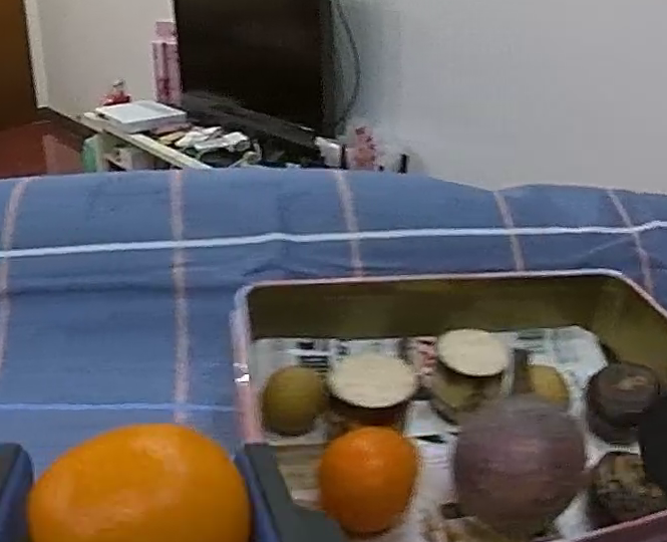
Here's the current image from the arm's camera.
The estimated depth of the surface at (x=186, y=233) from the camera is 30 cm.
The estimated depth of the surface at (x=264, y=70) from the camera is 172 cm.
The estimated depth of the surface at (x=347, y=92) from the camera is 168 cm.
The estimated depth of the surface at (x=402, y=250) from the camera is 32 cm.
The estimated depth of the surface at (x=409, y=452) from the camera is 20 cm.
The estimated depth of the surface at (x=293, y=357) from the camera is 27 cm.
